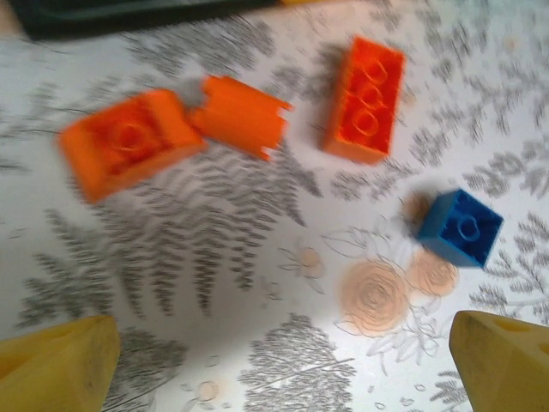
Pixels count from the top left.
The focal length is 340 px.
Operator: If the robot finishes with the blue lego near 460,227 and moves on to the red-orange lego near 123,143, is its sideways motion in the image to the right or left?
Robot: left
Operator: On a round trip from its current spot to the red-orange lego near 123,143 and back, does the gripper's outbound leg head left in the camera view?
Robot: yes
Operator: If the blue lego near 460,227 were pushed a little toward the right edge of the frame, would it get farther from the centre?
Robot: yes
